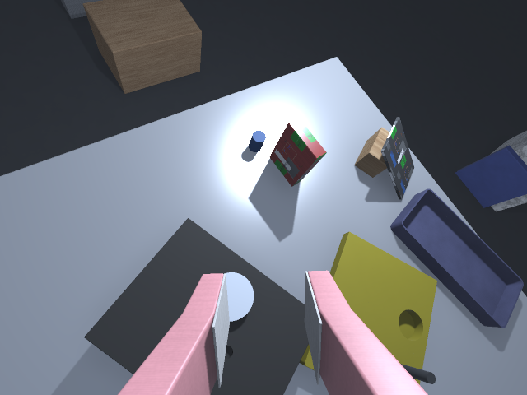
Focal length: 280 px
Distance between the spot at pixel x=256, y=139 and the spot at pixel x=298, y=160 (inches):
2.9
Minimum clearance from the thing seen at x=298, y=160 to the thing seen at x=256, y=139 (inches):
0.7
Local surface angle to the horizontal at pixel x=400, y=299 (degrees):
0
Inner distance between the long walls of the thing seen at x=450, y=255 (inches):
3.7
